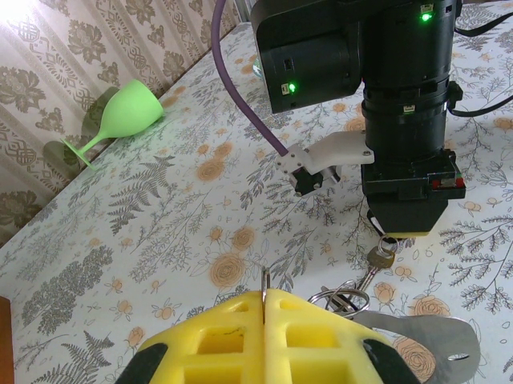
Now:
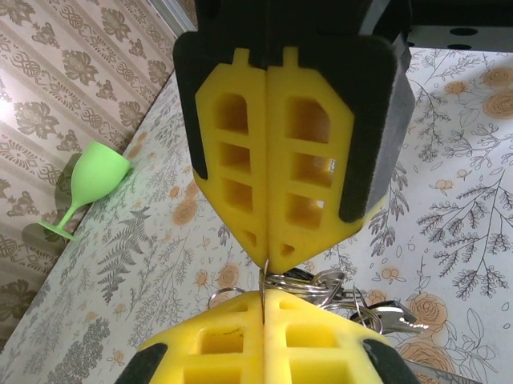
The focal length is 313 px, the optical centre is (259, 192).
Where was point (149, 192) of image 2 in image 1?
[177, 143]
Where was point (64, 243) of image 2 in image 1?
[79, 169]
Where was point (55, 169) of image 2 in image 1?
[91, 95]
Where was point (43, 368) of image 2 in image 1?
[38, 277]
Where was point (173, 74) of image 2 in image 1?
[224, 38]
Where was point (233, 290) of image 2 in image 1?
[245, 251]
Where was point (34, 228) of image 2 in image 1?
[56, 146]
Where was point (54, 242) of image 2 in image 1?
[70, 165]
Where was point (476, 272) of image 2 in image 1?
[485, 289]
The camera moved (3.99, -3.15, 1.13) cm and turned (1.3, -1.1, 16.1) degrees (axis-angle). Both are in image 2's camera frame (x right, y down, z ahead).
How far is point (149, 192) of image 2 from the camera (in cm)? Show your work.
In image 1: (177, 143)
Lens distortion: small
Without the rotation = (177, 143) rotated by (-1.3, 1.1, -16.1) degrees = (174, 174)
Disparity in x = 174 − 149 = 25 px
Pixels from centre = 174 − 259 = -85 px
Depth = (focal length × move right − pixels from centre × move ahead) ÷ disparity = (313 × 3.99 − (-85) × 1.13) ÷ 25 = (1248.87 − (-96.05)) ÷ 25 = 1344.92 ÷ 25 = 53.8 cm
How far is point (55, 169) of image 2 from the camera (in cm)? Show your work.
In image 1: (91, 95)
Lens distortion: small
Without the rotation = (91, 95) rotated by (-1.3, 1.1, -16.1) degrees = (80, 152)
Disparity in x = 80 − 55 = 25 px
Pixels from centre = 80 − 259 = -179 px
Depth = (focal length × move right − pixels from centre × move ahead) ÷ disparity = (313 × 3.99 − (-179) × 1.13) ÷ 25 = (1248.87 − (-202.27)) ÷ 25 = 1451.14 ÷ 25 = 58.0 cm
